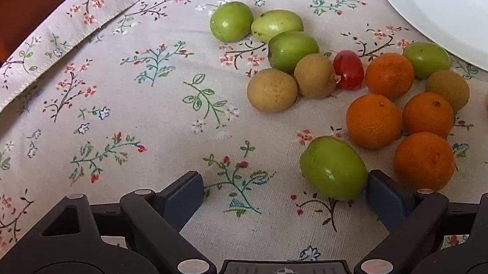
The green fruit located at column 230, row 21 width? 33 millimeters.
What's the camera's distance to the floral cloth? 200 millimeters.
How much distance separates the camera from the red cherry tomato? 199 millimeters.
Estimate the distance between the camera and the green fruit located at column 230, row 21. 220 millimeters.
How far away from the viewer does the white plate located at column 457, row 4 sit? 278 millimeters.
